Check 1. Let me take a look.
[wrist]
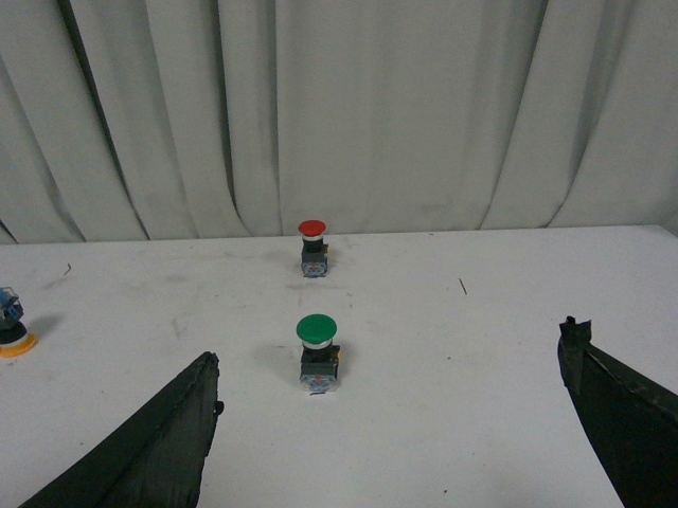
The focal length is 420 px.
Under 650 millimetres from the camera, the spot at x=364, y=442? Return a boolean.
True
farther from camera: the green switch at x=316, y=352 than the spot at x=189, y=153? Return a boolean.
False
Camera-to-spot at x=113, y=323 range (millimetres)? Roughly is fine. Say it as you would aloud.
Five hundred thirty-six millimetres
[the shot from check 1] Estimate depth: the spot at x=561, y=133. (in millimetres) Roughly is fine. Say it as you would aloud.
Six hundred millimetres
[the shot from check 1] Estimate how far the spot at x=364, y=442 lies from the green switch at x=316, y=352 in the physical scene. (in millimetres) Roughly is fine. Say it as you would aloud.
Ninety-one millimetres
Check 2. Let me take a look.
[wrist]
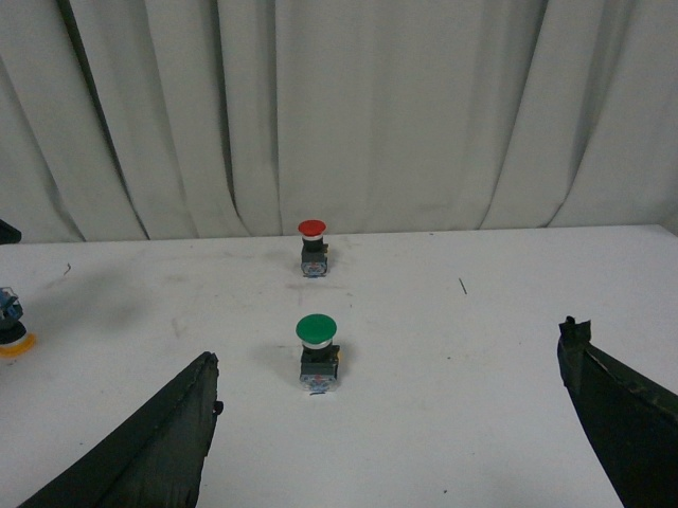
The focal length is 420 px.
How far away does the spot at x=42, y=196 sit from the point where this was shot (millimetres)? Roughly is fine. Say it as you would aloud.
Six hundred sixty-six millimetres
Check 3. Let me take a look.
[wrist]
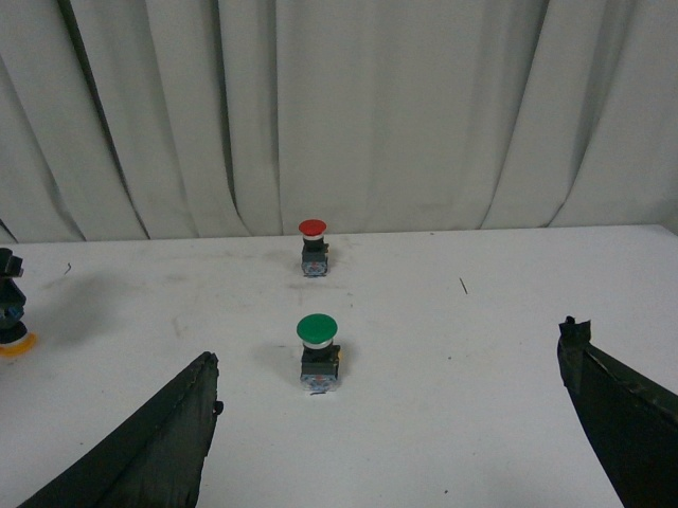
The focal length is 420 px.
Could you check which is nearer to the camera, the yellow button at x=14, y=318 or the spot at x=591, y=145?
The yellow button at x=14, y=318
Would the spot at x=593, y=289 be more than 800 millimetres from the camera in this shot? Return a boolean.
False
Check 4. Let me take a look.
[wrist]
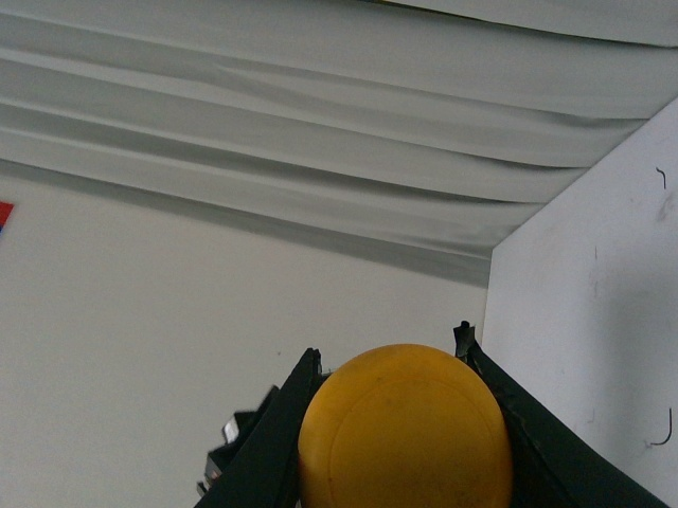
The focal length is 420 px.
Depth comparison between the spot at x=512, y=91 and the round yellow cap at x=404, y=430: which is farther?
The spot at x=512, y=91
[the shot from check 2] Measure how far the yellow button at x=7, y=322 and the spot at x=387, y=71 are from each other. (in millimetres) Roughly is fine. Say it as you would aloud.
Five hundred forty-five millimetres
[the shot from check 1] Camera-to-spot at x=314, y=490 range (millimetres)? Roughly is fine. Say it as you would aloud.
Three hundred forty-one millimetres
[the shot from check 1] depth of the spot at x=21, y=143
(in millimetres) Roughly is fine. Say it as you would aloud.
Six hundred thirteen millimetres
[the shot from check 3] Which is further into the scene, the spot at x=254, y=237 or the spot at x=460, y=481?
The spot at x=254, y=237
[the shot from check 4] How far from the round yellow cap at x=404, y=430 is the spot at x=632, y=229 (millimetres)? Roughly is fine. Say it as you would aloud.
Five hundred forty-seven millimetres
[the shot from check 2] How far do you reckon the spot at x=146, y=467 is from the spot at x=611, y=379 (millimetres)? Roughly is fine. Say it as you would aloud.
Eighty-seven millimetres
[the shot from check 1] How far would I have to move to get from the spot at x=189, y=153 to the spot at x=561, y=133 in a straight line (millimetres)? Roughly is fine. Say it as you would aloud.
Five hundred forty-one millimetres
